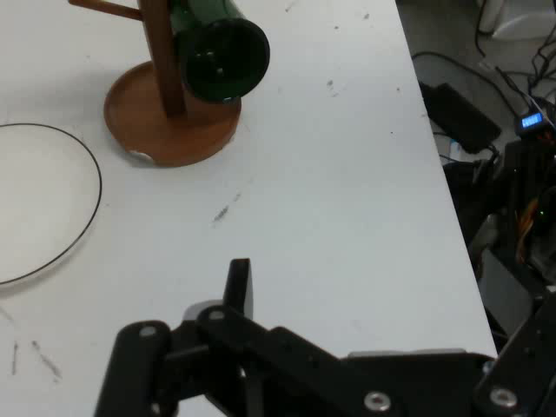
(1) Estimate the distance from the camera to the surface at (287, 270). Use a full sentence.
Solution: The camera's distance to the surface at (287, 270) comes out to 0.496 metres.
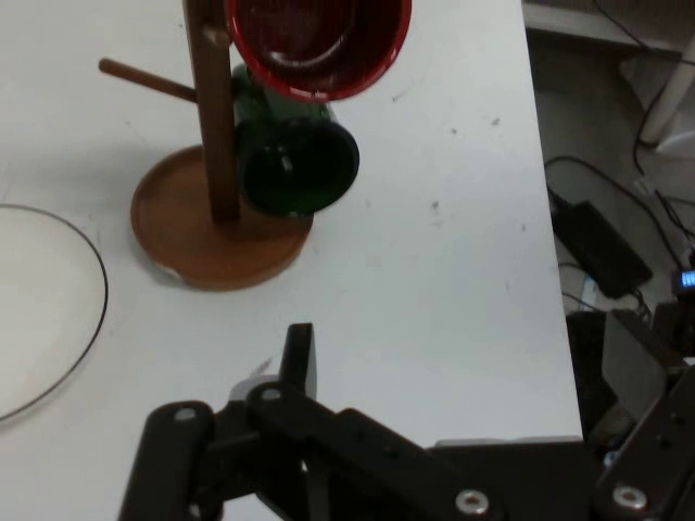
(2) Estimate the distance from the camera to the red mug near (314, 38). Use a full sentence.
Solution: The camera's distance to the red mug near (314, 38) comes out to 0.421 metres.
